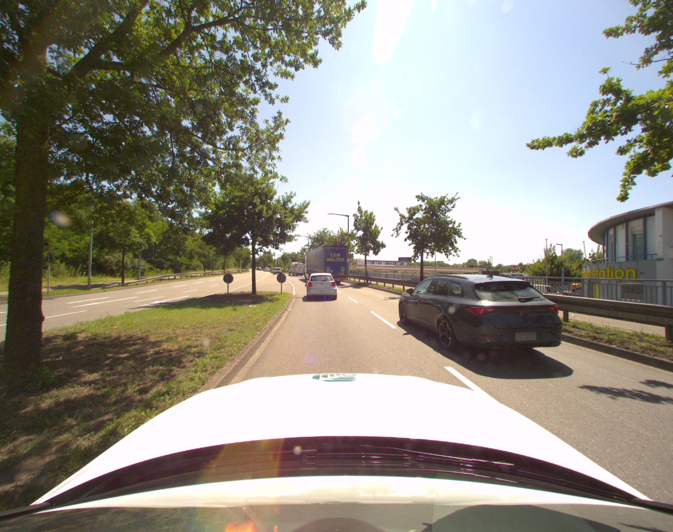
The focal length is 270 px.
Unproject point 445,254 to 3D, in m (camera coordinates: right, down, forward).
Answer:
(6.96, -0.70, 17.79)

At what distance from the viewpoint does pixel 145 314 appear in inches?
347

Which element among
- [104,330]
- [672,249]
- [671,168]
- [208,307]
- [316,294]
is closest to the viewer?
[671,168]

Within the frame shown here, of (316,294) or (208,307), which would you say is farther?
(316,294)

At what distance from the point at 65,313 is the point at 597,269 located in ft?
97.6

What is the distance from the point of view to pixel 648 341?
4.91m

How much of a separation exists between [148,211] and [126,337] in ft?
9.08

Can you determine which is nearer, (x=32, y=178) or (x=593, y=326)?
(x=32, y=178)

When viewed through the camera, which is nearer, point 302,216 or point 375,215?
point 302,216

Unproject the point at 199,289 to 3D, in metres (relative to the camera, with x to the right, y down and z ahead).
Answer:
(-12.03, 2.00, 23.68)

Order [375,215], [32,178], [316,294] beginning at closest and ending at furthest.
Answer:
1. [32,178]
2. [316,294]
3. [375,215]

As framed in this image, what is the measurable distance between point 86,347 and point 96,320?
10.7 ft

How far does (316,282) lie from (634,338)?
1137cm

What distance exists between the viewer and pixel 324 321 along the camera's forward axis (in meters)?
8.48

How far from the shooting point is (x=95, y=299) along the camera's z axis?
16.2m

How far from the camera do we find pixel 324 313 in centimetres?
998

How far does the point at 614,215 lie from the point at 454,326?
2084 cm

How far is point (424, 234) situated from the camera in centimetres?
1679

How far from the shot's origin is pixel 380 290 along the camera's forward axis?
66.8 feet

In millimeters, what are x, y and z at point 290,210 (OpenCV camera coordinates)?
(-2741, -3220, 16267)

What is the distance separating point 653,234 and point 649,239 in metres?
0.39

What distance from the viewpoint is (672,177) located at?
210 inches

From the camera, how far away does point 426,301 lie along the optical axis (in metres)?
6.36
